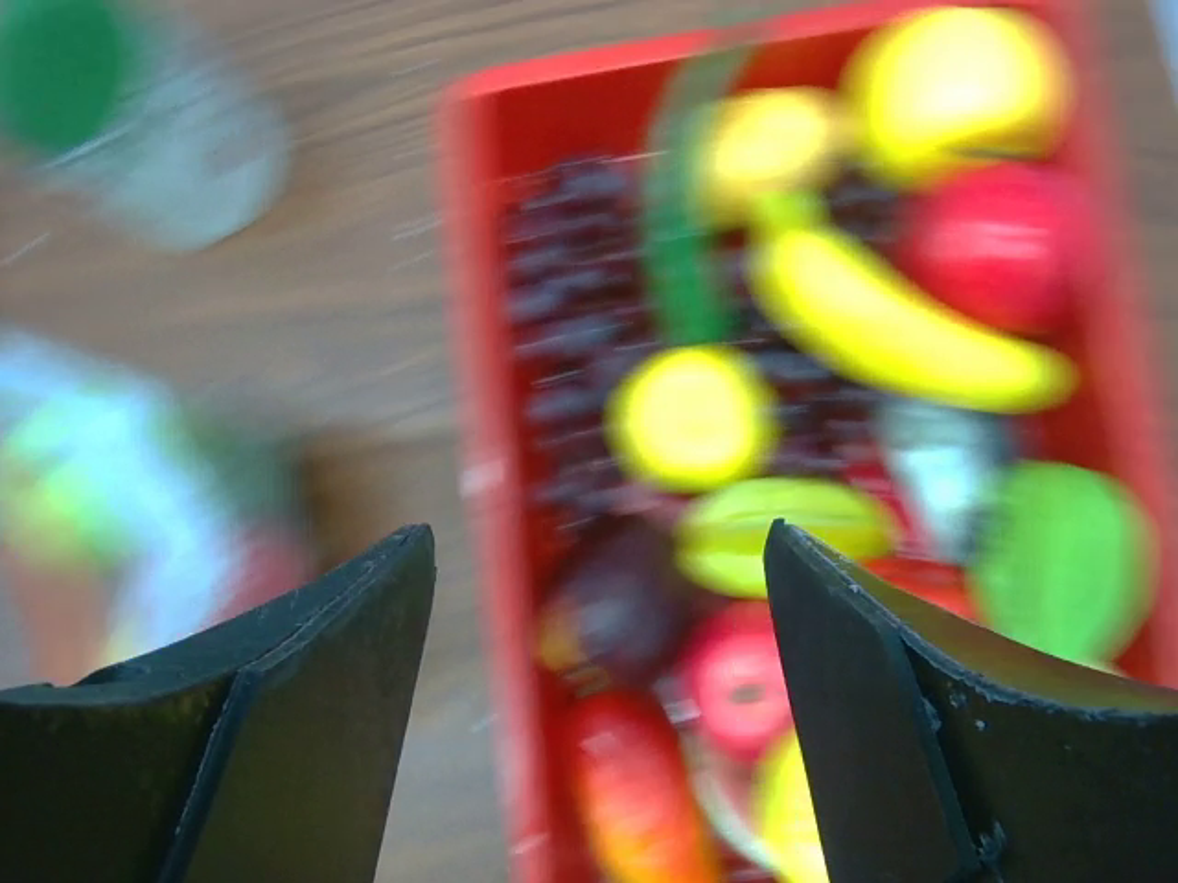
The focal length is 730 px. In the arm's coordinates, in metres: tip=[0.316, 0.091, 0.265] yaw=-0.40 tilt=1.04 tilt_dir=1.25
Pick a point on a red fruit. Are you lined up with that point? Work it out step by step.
Red fruit: at (635, 801)
Where the gripper would land if it went straight down: (658, 556)
Gap right in the picture ≈ -0.012 m
Gap up in the picture ≈ -0.112 m
Picture right, in the arm's axes = (cos(yaw), sin(yaw)) = (cos(-0.40), sin(-0.40)) = (0.921, -0.389)
Picture up, in the arm's axes = (-sin(yaw), cos(yaw)) = (0.389, 0.921)
Move = gap right × picture right + gap up × picture up = -0.012 × (0.921, -0.389) + (-0.112) × (0.389, 0.921) = (-0.055, -0.098) m
New position = tip + move = (0.316, 0.091) + (-0.055, -0.098) = (0.261, -0.007) m
Distance to move = √((-0.055)² + (-0.098)²) = 0.112 m
Lined up (within 0.02 m)? 0.112 ≥ 0.02, so no
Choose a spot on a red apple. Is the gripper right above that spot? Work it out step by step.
Red apple: at (733, 679)
Where the gripper would land if it went straight down: (658, 556)
Gap right in the picture ≈ 0.033 m
Gap up in the picture ≈ -0.053 m
Picture right, in the arm's axes = (cos(yaw), sin(yaw)) = (cos(-0.40), sin(-0.40)) = (0.921, -0.389)
Picture up, in the arm's axes = (-sin(yaw), cos(yaw)) = (0.389, 0.921)
Move = gap right × picture right + gap up × picture up = 0.033 × (0.921, -0.389) + (-0.053) × (0.389, 0.921) = (0.010, -0.062) m
New position = tip + move = (0.316, 0.091) + (0.010, -0.062) = (0.326, 0.029) m
Distance to move = √(0.010² + (-0.062)²) = 0.063 m
Lined up (within 0.02 m)? 0.063 ≥ 0.02, so no
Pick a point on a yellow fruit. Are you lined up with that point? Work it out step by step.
Yellow fruit: at (947, 83)
Where the gripper would land if it went straight down: (658, 556)
Gap right in the picture ≈ 0.131 m
Gap up in the picture ≈ 0.200 m
Picture right, in the arm's axes = (cos(yaw), sin(yaw)) = (cos(-0.40), sin(-0.40)) = (0.921, -0.389)
Picture up, in the arm's axes = (-sin(yaw), cos(yaw)) = (0.389, 0.921)
Move = gap right × picture right + gap up × picture up = 0.131 × (0.921, -0.389) + 0.200 × (0.389, 0.921) = (0.198, 0.133) m
New position = tip + move = (0.316, 0.091) + (0.198, 0.133) = (0.514, 0.224) m
Distance to move = √(0.198² + 0.133²) = 0.239 m
Lined up (within 0.02 m)? 0.239 ≥ 0.02, so no
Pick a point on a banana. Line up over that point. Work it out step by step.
Banana: at (832, 295)
Where the gripper would land if it went straight down: (658, 556)
Gap right in the picture ≈ 0.076 m
Gap up in the picture ≈ 0.103 m
Picture right, in the arm's axes = (cos(yaw), sin(yaw)) = (cos(-0.40), sin(-0.40)) = (0.921, -0.389)
Picture up, in the arm's axes = (-sin(yaw), cos(yaw)) = (0.389, 0.921)
Move = gap right × picture right + gap up × picture up = 0.076 × (0.921, -0.389) + 0.103 × (0.389, 0.921) = (0.110, 0.065) m
New position = tip + move = (0.316, 0.091) + (0.110, 0.065) = (0.426, 0.156) m
Distance to move = √(0.110² + 0.065²) = 0.128 m
Lined up before the move (within 0.02 m)? 0.128 ≥ 0.02, so no
